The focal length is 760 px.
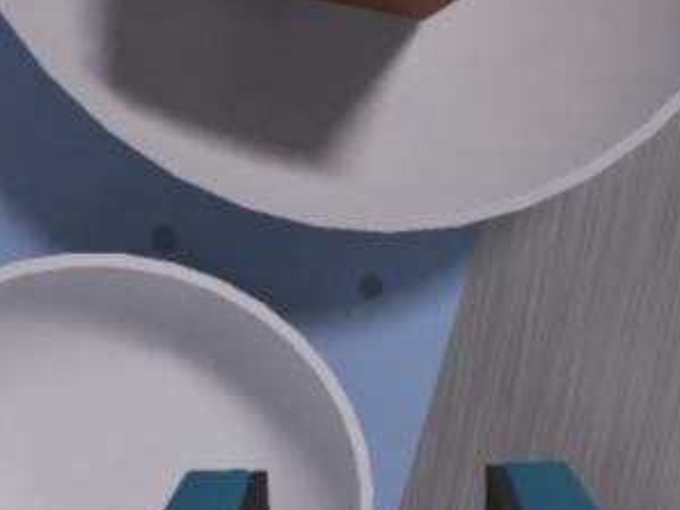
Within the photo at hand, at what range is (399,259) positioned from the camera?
0.701 ft

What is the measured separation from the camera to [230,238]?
209mm

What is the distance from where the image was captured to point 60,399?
0.685ft

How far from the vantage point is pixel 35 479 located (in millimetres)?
212

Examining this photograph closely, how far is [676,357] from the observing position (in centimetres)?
22.7

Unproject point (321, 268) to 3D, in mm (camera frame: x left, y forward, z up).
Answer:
(5, 212, -4)

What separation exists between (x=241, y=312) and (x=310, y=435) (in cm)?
4.2

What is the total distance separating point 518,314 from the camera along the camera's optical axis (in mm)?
220

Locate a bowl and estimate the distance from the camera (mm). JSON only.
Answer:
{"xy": [72, 465], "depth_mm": 212}

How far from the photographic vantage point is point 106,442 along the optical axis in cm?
21.2

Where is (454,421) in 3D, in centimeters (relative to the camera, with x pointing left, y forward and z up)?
(-3.4, 22.5, -5.0)

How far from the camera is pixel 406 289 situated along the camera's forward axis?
21.5cm
